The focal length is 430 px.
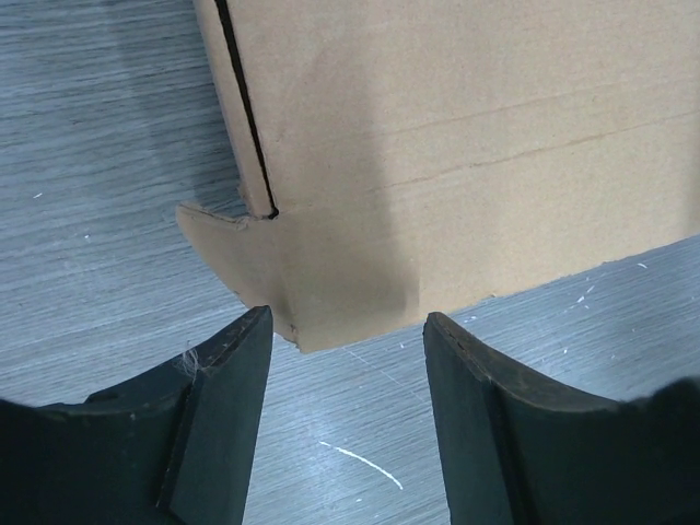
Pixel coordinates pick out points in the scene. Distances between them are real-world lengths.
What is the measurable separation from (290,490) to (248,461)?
155 millimetres

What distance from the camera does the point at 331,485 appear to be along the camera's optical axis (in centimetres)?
26.2

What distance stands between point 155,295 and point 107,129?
71 mm

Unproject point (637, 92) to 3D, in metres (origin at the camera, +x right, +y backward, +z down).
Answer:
(0.102, -0.150, -0.061)

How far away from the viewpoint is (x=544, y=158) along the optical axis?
0.483ft

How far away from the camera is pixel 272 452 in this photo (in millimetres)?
238

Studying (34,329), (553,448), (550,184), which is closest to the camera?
(553,448)

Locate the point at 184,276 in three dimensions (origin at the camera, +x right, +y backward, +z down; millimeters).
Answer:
(-74, -189, 5)

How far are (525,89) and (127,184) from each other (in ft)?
0.49

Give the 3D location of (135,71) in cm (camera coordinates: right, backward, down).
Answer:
(-8.0, -15.7, -7.2)

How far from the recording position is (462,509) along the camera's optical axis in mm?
99

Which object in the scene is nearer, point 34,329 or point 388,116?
point 388,116

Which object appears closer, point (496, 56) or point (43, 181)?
point (496, 56)

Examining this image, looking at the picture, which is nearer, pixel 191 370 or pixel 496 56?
pixel 191 370

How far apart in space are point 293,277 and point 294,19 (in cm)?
7.2

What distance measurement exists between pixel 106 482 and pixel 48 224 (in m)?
0.14

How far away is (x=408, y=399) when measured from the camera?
25.8cm

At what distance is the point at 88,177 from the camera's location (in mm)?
164

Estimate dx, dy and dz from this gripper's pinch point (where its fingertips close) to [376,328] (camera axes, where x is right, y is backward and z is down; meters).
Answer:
(0.011, 0.000, 0.005)

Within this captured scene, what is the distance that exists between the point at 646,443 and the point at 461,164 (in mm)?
108

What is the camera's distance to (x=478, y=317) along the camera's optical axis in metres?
0.25

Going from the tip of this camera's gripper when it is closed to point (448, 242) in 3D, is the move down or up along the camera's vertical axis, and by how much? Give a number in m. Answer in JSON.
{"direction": "up", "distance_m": 0.025}

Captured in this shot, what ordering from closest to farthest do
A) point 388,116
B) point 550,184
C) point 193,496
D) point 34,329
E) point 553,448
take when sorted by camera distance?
point 553,448, point 193,496, point 388,116, point 550,184, point 34,329

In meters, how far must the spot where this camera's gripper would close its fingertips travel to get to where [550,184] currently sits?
0.09

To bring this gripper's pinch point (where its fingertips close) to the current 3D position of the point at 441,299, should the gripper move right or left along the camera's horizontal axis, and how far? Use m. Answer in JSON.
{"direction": "right", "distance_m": 0.035}

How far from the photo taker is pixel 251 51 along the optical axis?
0.11 metres

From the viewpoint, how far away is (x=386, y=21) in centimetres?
11.7
